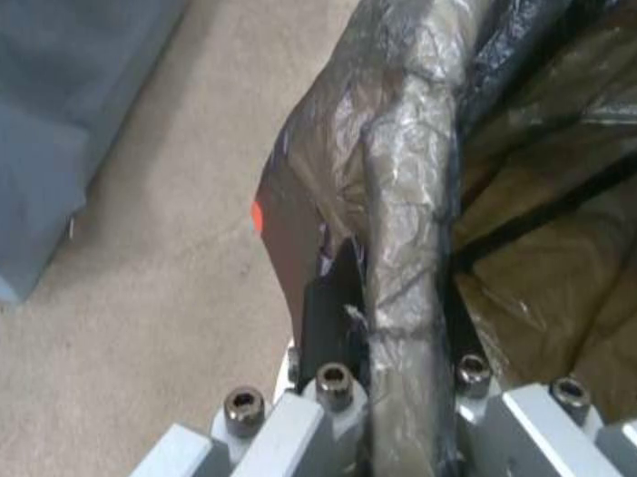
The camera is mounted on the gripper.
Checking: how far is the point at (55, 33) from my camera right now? I'd say 0.458 meters.
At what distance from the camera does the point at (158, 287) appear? Roughly 0.575 meters.
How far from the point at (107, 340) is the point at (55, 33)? I get 0.265 meters.
